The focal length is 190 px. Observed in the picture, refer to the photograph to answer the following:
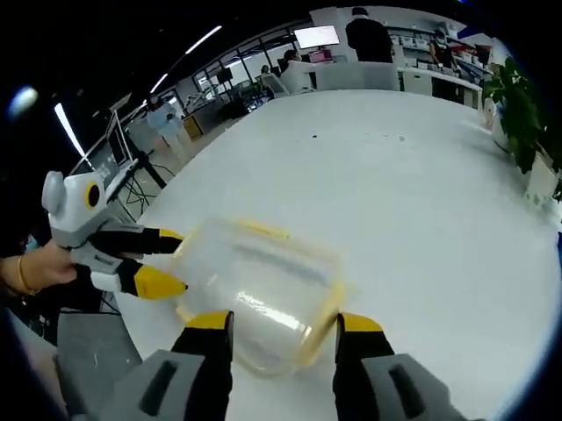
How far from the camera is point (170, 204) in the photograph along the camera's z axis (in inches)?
17.86

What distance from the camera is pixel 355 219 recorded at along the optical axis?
0.758 ft

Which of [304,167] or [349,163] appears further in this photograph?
[304,167]

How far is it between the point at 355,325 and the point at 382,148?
34.6 centimetres

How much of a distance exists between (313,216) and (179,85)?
623.4 centimetres

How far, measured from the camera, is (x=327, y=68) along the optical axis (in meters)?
0.683

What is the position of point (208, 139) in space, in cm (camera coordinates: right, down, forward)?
(-158.2, -184.3, 345.3)

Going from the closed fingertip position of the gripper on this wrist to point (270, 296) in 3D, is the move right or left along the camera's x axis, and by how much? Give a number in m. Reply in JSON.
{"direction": "left", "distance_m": 0.024}

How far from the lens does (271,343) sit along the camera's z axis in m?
0.148

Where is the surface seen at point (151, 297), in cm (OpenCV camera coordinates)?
(-11.5, 6.5, 12.4)

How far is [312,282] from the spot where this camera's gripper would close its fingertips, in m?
0.051

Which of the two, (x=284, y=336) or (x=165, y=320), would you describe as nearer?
(x=284, y=336)

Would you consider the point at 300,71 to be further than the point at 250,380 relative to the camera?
Yes

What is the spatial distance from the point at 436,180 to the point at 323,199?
0.202m

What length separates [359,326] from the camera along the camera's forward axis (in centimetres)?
8.3

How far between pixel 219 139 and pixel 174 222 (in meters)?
0.480

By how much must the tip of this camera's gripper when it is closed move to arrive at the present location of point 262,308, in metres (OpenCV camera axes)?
(-0.032, 0.030, 0.047)

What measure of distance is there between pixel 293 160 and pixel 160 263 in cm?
34.9

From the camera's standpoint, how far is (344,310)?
16.6 centimetres

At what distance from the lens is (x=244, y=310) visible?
18.1cm

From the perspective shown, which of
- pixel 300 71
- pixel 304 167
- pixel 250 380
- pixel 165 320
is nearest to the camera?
pixel 250 380

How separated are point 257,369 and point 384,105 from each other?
743 millimetres

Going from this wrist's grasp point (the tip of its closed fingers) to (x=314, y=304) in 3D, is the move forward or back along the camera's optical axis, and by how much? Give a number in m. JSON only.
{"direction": "forward", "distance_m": 0.032}

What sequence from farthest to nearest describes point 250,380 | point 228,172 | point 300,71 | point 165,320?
1. point 300,71
2. point 228,172
3. point 165,320
4. point 250,380

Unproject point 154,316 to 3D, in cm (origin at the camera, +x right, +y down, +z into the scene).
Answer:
(-21.6, 15.5, 23.1)

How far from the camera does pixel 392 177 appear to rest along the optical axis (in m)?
0.255

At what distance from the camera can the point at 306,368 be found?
138 mm
